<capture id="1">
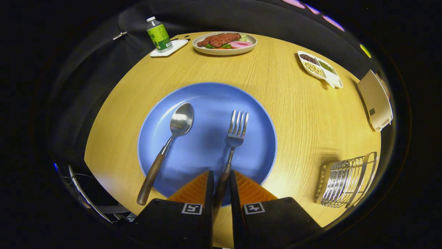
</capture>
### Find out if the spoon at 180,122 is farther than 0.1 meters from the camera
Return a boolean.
true

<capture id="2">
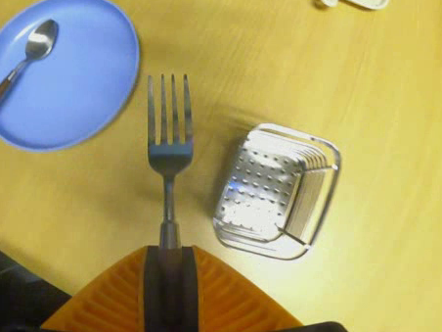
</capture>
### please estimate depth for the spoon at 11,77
0.291 meters or so.

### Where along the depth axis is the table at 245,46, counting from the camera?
It's roughly 0.327 meters from the lens.

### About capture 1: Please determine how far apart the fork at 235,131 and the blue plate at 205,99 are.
About 0.081 meters apart.

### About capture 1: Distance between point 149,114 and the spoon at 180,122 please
It's about 0.056 meters.

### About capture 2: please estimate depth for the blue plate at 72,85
That's 0.308 meters.

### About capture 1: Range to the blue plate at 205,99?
Roughly 0.196 meters.

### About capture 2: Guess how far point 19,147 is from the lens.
Estimated at 0.284 meters.

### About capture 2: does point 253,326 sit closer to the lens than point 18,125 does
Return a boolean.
true

